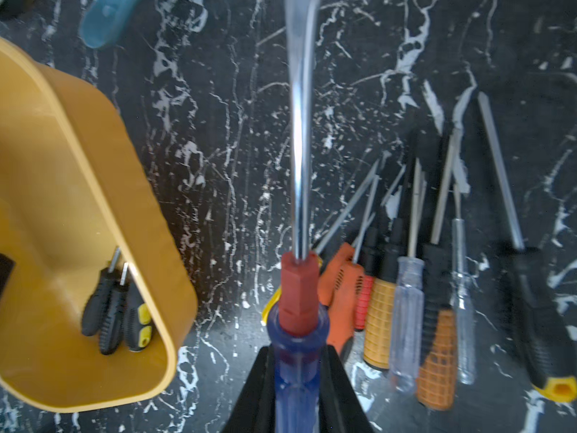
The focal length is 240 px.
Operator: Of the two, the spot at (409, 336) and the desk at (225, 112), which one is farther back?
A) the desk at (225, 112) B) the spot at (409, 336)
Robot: A
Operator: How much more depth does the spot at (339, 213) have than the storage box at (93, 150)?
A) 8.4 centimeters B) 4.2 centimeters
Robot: B
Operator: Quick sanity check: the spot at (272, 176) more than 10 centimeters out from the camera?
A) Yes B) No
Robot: A
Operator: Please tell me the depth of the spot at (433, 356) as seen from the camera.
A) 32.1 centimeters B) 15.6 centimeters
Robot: B
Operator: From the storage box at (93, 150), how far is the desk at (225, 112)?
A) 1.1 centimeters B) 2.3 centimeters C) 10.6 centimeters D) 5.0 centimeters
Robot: C
